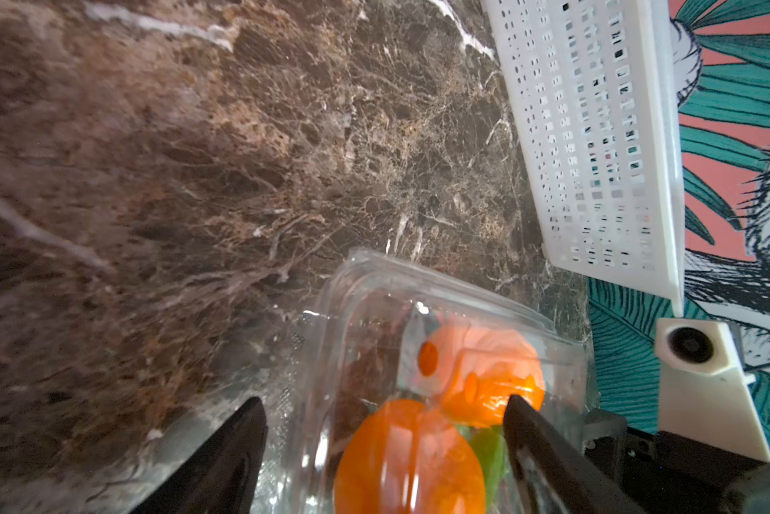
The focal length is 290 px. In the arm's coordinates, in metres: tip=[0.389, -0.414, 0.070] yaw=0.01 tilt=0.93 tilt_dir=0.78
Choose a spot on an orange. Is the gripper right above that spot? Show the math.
Orange: at (410, 467)
Spot straight below the gripper: (307, 377)
Gap right in the picture ≈ 0.015 m
Gap up in the picture ≈ -0.022 m
Picture right, in the arm's axes = (cos(yaw), sin(yaw)) = (cos(0.01), sin(0.01)) = (1.000, 0.010)
Picture up, in the arm's axes = (-sin(yaw), cos(yaw)) = (-0.010, 1.000)
Move = gap right · picture right + gap up · picture up = 0.015 · (1.000, 0.010) + (-0.022) · (-0.010, 1.000) = (0.015, -0.022) m
Target = tip + move = (0.389, -0.414) + (0.015, -0.022) = (0.404, -0.436) m
Distance to move = √(0.015² + (-0.022)²) = 0.027 m
Lined up (within 0.02 m)? 0.027 ≥ 0.02, so no
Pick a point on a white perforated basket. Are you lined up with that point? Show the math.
White perforated basket: at (584, 51)
Spot straight below the gripper: (307, 377)
Gap right in the picture ≈ 0.167 m
Gap up in the picture ≈ 0.190 m
Picture right, in the arm's axes = (cos(yaw), sin(yaw)) = (cos(0.01), sin(0.01)) = (1.000, 0.010)
Picture up, in the arm's axes = (-sin(yaw), cos(yaw)) = (-0.010, 1.000)
Move = gap right · picture right + gap up · picture up = 0.167 · (1.000, 0.010) + 0.190 · (-0.010, 1.000) = (0.165, 0.192) m
Target = tip + move = (0.389, -0.414) + (0.165, 0.192) = (0.554, -0.222) m
Distance to move = √(0.165² + 0.192²) = 0.253 m
Lined up (within 0.02 m)? 0.253 ≥ 0.02, so no
